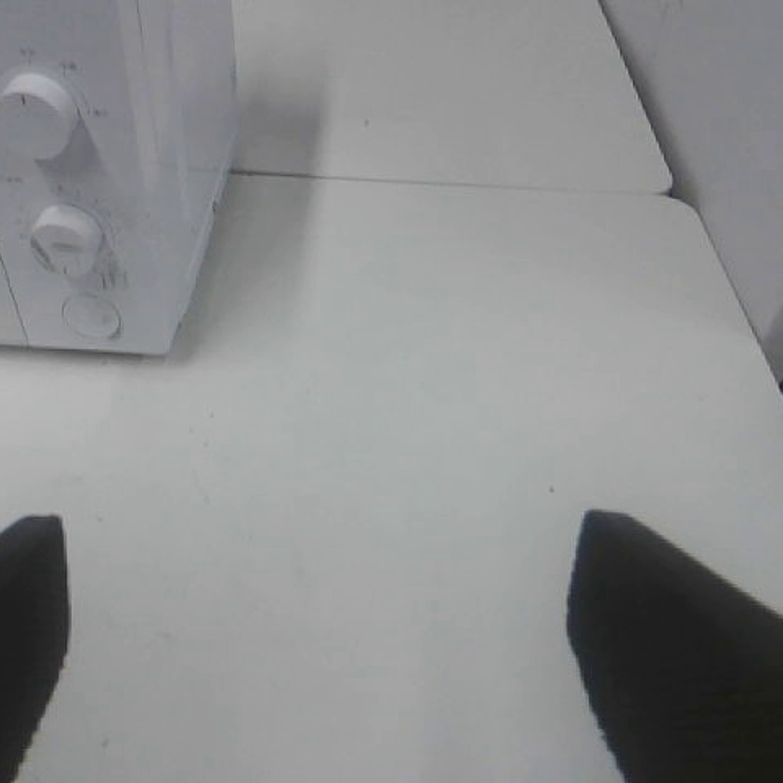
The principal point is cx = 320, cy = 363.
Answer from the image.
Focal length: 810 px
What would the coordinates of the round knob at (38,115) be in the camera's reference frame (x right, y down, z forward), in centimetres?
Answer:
(-13.6, -11.8, 39.6)
